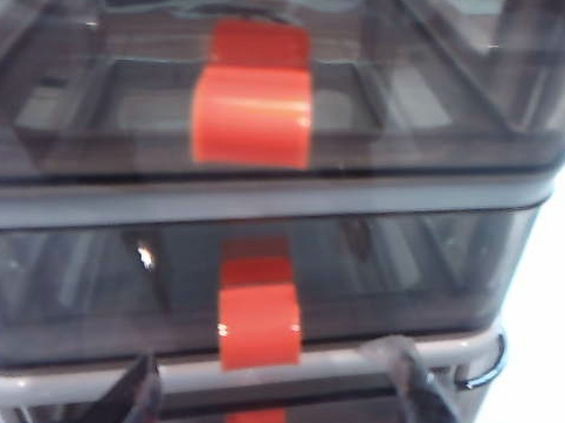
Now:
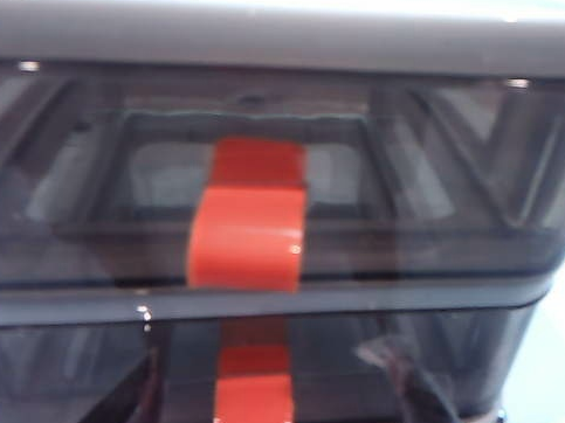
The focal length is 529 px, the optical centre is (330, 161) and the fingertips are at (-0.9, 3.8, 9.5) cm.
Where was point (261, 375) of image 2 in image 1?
[264, 285]
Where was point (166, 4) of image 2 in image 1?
out of view
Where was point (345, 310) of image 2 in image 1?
[347, 212]
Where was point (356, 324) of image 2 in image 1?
[356, 236]
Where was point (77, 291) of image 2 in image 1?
[77, 190]
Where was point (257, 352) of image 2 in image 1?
[259, 260]
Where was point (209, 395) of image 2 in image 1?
[212, 308]
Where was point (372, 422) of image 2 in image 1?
[371, 337]
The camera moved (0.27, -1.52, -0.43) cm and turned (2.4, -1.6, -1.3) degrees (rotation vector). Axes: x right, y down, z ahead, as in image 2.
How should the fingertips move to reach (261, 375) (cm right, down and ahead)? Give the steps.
In image 1: (264, 285)
Lens distortion: small
Without the rotation = (264, 285) rotated by (-2.4, 1.6, 1.3) degrees = (275, 307)
Parallax in y = 307 − 375 = -68 px
Pixels from centre = 307 − 161 = 146 px
Depth = (focal length × move down − pixels from centre × move ahead) ÷ parallax = (529 × (-1.52) − 146 × (-0.43)) ÷ (-68) = (-804.08 − (-62.78)) ÷ (-68) = -741.3 ÷ (-68) = 10.9 cm
Right of the camera = (x − centre x) × depth ÷ focal length = (261 − 330) × 10.9 ÷ 529 = -1.4 cm
Down from the camera = (y − centre y) × depth ÷ focal length = (375 − 161) × 10.9 ÷ 529 = 4.4 cm
From the fingertips = (right, down, depth) − fingertips = (-1.4, 4.4, 10.9) − (-0.9, 3.8, 9.5) = (-0.5, 0.6, 1.4) cm
Would closing now pinch that exact spot? maybe
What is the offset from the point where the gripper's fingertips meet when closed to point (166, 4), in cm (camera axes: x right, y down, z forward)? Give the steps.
In image 1: out of view, so can't triangulate
Depth ≈ 7.6 cm
Right of the camera = (x − centre x) × depth ÷ focal length = (166 − 330) × 7.6 ÷ 529 = -2.4 cm
Down from the camera = (y − centre y) × depth ÷ focal length = (4 − 161) × 7.6 ÷ 529 = -2.3 cm
From the fingertips = (right, down, depth) − fingertips = (-2.4, -2.3, 7.6) − (-0.9, 3.8, 9.5) = (-1.5, -6.1, -1.9) cm
Would closing now pinch that exact spot? no
